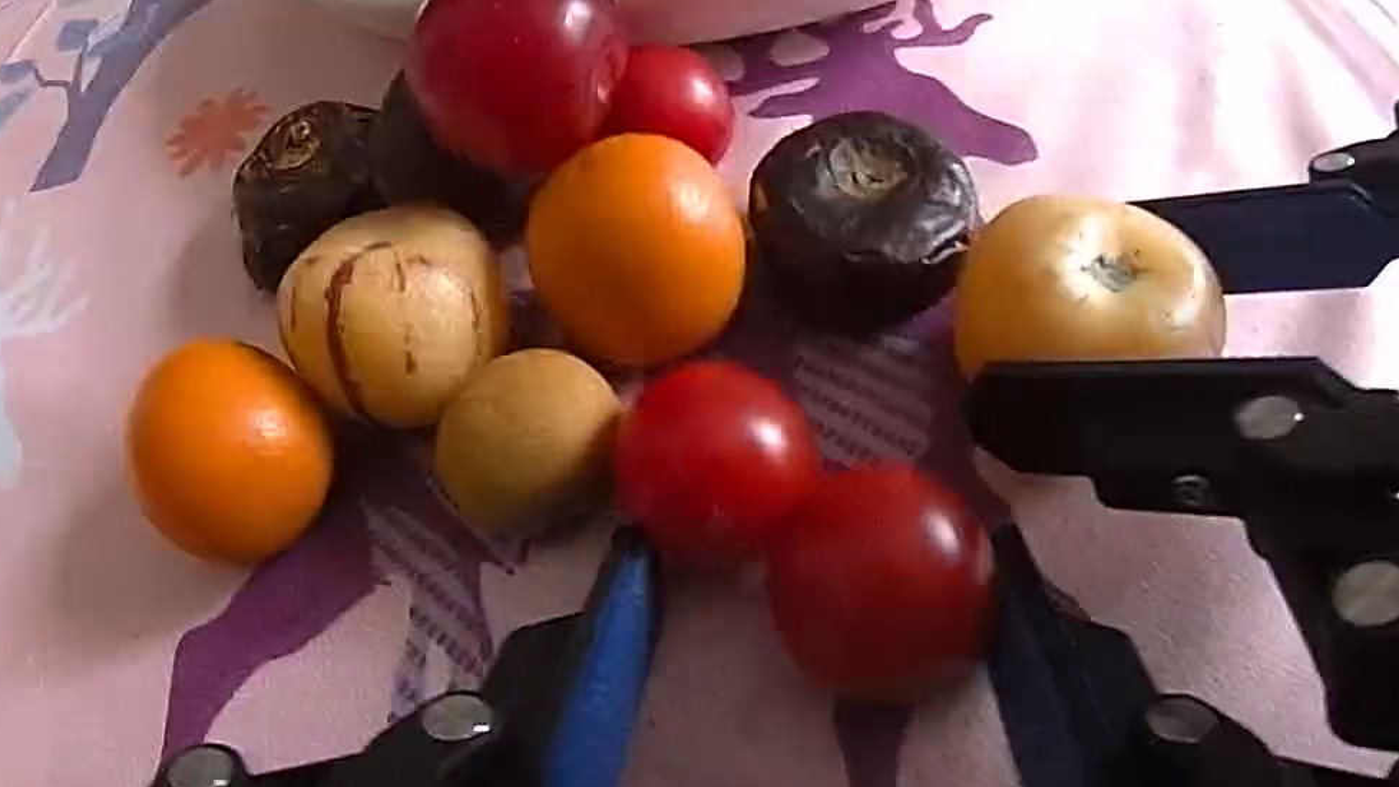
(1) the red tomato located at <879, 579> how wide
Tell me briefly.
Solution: Maybe 2.8 cm.
